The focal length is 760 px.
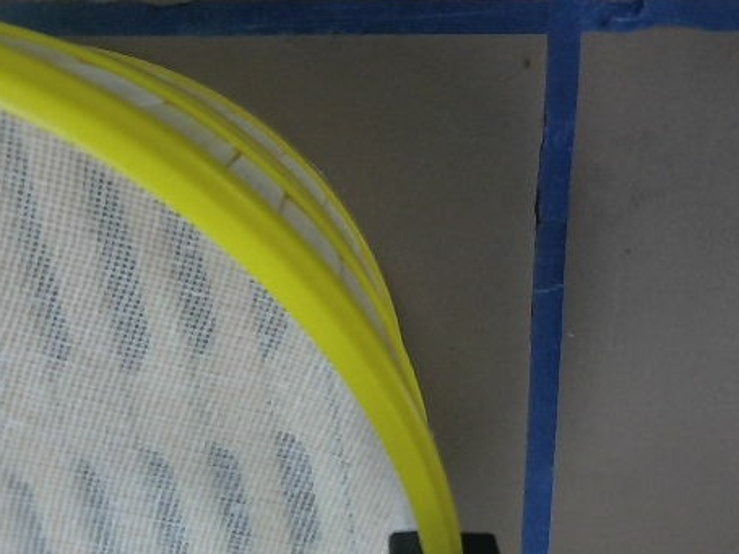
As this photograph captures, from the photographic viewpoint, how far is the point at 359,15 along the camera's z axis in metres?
0.23

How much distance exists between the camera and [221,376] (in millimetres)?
155

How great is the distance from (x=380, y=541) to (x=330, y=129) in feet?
0.42

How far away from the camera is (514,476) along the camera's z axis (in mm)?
261

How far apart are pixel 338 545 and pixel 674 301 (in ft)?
0.48

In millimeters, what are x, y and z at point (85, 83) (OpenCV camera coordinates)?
(-39, -26, 106)

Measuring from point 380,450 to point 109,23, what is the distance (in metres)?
0.15

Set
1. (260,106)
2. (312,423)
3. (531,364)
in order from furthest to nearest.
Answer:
1. (531,364)
2. (260,106)
3. (312,423)

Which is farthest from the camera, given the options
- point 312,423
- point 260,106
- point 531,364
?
point 531,364

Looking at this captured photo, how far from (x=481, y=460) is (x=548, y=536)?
1.56 inches

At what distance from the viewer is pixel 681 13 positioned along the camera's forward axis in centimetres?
22.8

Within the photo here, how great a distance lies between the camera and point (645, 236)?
243mm

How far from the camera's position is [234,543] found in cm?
16.4

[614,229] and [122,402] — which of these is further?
[614,229]

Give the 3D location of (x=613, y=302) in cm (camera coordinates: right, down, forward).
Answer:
(8.0, 0.9, 24.7)

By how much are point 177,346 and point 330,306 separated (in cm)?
5.4

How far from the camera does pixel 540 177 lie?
23.8cm

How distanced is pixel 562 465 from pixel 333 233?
163mm

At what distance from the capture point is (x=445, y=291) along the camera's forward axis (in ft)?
0.81

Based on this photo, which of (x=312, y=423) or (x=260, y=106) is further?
(x=260, y=106)

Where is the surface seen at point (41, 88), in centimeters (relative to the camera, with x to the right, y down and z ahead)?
(-4.4, -2.5, 10.3)

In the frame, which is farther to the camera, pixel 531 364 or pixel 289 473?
pixel 531 364

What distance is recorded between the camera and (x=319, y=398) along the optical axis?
0.500 feet
